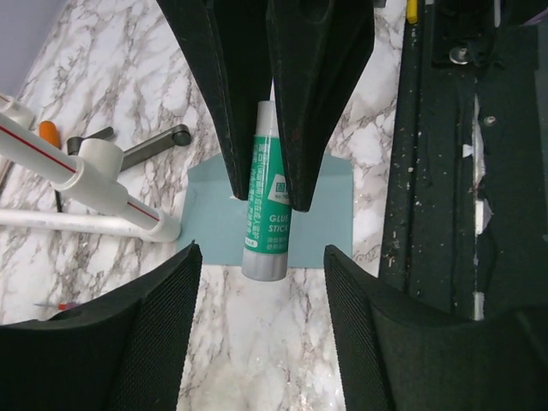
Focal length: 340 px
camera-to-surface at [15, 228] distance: 53 cm.
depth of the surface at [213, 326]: 38 cm.
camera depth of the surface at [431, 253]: 34 cm.
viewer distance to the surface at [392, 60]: 44 cm.
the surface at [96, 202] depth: 30 cm.
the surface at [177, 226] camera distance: 42 cm.
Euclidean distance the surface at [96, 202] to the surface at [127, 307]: 26 cm.
